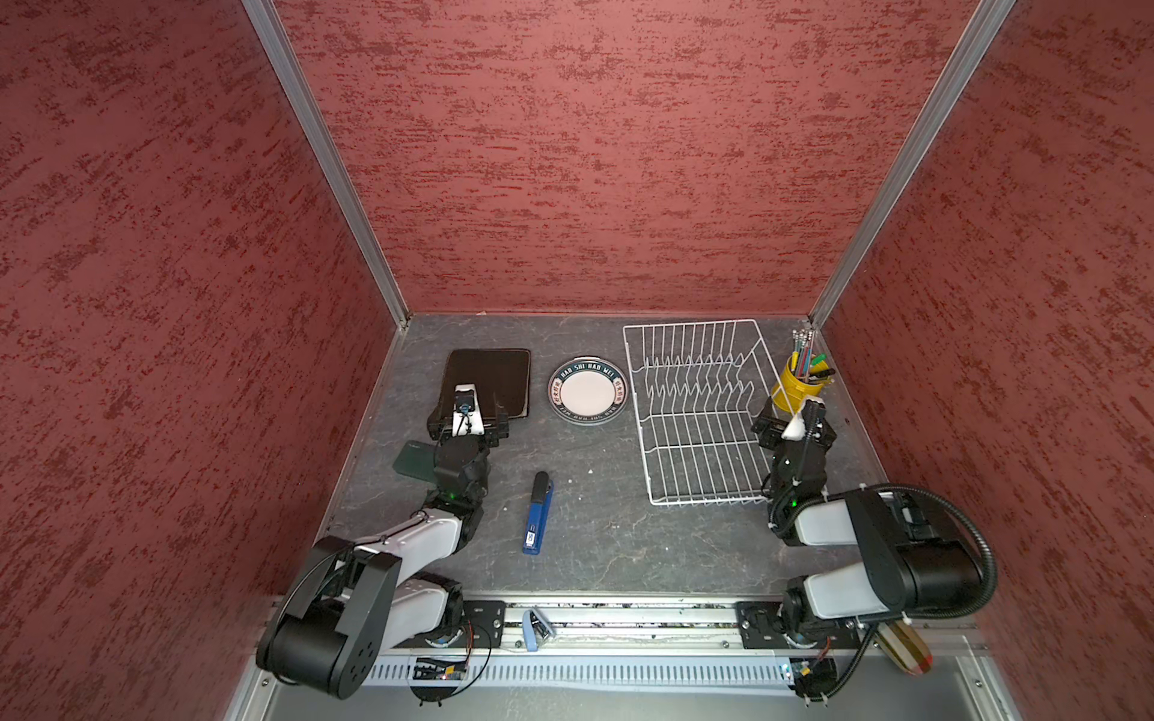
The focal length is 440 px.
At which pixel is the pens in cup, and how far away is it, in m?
(808, 366), 1.005 m
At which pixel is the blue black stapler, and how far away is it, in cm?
(543, 487), 87.1 cm
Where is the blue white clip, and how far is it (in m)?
(534, 629), 0.727 m
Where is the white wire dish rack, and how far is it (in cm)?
(702, 410), 102.0 cm
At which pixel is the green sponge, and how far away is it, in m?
(433, 462), 0.635 m
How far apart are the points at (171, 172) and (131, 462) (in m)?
0.382
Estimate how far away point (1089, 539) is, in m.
0.589
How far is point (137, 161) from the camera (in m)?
0.538
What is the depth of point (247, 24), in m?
0.725
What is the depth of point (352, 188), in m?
0.981
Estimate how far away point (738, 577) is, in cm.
81.3
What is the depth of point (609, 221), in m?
1.040
